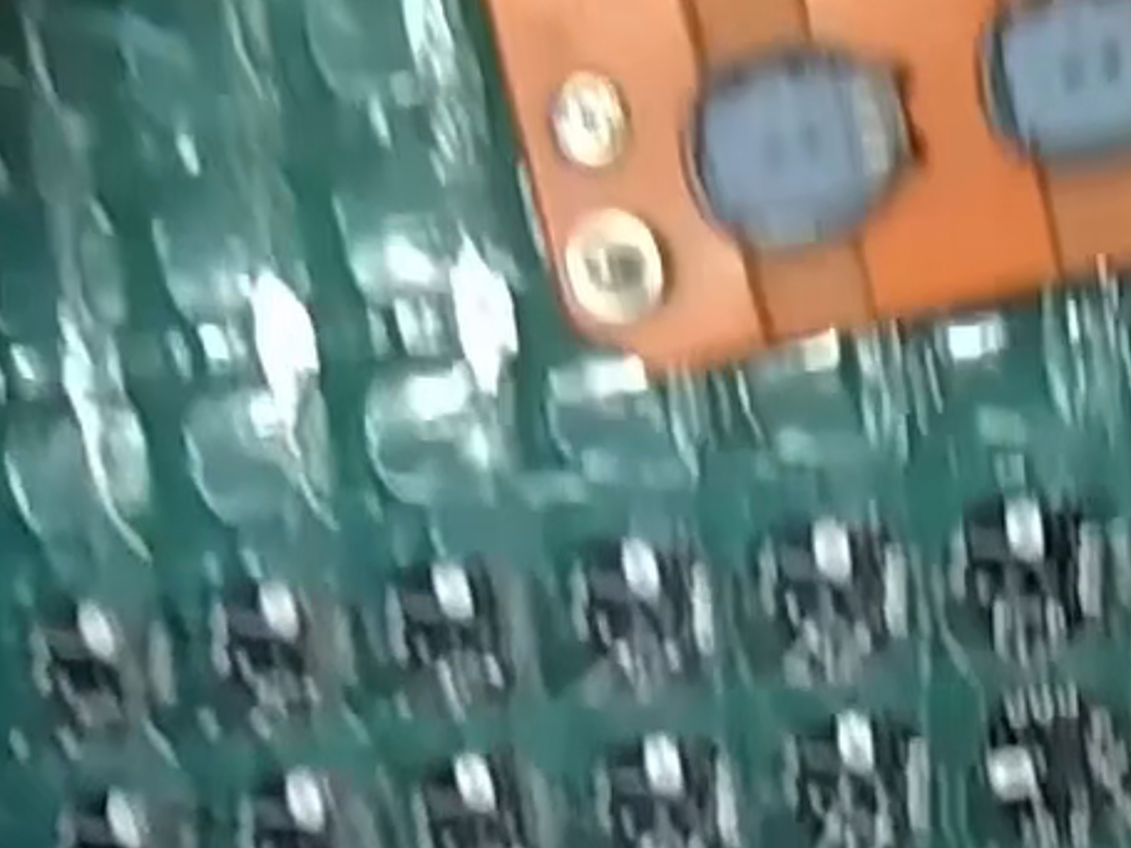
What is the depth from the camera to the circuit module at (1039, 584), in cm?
26.0
